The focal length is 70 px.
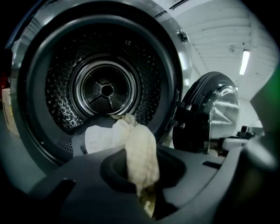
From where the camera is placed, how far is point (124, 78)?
542 millimetres

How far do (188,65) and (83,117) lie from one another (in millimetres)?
718

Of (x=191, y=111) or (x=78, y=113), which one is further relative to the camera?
(x=78, y=113)

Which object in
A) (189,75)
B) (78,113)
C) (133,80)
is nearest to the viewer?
(189,75)

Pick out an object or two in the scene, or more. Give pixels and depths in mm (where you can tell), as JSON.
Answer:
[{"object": "drum", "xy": [105, 90], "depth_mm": 497}, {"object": "white garment", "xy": [98, 137]}]

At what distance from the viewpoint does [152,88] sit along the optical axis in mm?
455

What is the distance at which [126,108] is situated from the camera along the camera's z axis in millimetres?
622

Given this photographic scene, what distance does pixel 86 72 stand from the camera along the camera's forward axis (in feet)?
1.25

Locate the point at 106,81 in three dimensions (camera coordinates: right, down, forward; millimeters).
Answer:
(-273, -246, 485)

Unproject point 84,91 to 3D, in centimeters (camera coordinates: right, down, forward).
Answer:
(-44.2, -15.4, 42.6)

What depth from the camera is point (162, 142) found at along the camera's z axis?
0.797ft

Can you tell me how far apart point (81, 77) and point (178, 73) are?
610mm

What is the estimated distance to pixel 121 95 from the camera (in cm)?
57.8

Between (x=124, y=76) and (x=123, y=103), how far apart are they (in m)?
0.24

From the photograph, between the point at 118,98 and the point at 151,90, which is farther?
the point at 118,98

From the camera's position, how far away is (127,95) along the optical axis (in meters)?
0.60

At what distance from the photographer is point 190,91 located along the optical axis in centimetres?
18.8

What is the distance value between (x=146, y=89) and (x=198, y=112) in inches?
16.60
